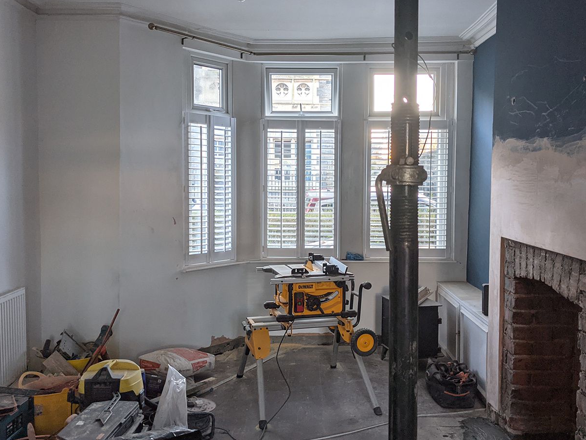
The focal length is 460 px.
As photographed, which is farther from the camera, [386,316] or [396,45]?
[386,316]

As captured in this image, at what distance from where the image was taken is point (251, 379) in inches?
154

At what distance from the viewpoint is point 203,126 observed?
438 centimetres

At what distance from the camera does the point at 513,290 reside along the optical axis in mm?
2842

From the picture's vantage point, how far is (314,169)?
4723 millimetres

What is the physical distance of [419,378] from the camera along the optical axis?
3978mm

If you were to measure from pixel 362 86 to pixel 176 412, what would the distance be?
3361 mm

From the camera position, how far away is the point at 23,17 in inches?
142

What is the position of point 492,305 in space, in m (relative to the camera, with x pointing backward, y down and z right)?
(-3.07, 0.58, 1.35)

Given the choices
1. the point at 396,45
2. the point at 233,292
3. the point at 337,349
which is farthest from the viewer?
the point at 233,292

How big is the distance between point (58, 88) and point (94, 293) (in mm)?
1713

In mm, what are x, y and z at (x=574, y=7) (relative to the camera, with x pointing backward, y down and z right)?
(-2156, -1043, 1379)

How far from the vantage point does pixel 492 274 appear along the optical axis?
3089 mm

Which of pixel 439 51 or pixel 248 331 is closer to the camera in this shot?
pixel 248 331

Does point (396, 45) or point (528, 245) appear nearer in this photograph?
point (396, 45)

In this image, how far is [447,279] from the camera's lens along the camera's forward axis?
4.66 meters

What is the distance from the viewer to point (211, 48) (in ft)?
14.4

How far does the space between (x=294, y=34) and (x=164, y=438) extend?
3.58 metres

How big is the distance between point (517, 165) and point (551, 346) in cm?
117

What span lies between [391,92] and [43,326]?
384 centimetres

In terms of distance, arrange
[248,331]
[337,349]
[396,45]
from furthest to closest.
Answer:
[337,349], [248,331], [396,45]

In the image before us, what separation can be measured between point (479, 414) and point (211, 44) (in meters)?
3.85

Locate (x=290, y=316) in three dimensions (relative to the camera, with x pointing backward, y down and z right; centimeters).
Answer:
(-332, 69, -2)
